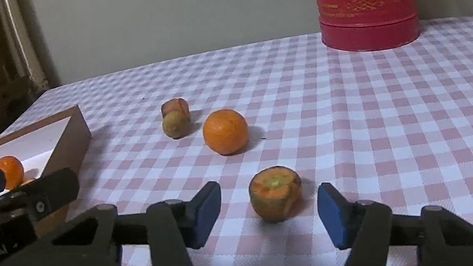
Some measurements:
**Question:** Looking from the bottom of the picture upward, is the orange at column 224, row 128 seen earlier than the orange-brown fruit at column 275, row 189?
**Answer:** no

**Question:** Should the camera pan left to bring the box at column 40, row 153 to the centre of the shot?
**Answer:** yes

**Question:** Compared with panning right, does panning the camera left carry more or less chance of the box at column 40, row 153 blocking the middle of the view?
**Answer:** more

